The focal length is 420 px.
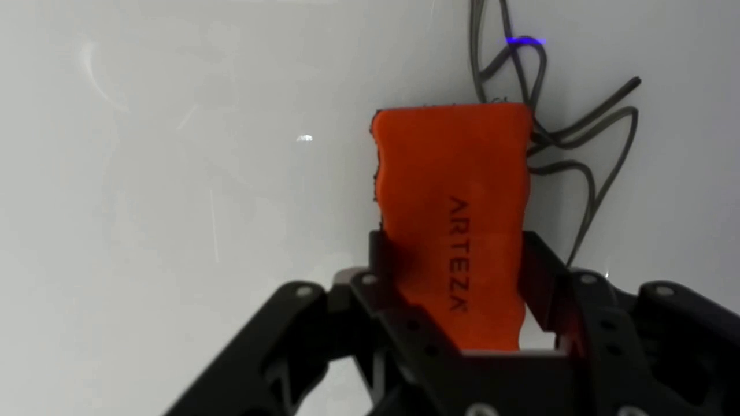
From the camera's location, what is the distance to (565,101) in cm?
17.6

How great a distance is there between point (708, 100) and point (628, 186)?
0.162 ft

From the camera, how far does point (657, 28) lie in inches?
6.82

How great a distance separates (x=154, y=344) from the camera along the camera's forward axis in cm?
20.1

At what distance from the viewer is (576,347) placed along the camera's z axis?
0.310ft

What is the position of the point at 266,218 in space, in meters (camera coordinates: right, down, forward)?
(-0.046, 0.004, 0.186)

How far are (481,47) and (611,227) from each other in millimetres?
102

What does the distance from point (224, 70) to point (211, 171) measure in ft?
0.137

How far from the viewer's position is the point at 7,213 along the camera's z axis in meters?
0.178

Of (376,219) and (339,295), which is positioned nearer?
(339,295)

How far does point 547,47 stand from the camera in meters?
0.170

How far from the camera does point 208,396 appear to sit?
0.082m

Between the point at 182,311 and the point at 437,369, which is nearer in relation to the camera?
the point at 437,369

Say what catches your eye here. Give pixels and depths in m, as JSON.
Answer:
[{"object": "eraser", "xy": [454, 174], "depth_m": 0.147}, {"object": "scribble", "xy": [592, 200], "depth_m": 0.190}]

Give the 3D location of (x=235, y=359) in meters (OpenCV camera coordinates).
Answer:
(-0.030, 0.032, 0.091)

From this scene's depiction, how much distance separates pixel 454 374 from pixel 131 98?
0.526 ft

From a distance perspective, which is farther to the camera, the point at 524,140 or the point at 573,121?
the point at 573,121

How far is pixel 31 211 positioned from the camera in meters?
0.179
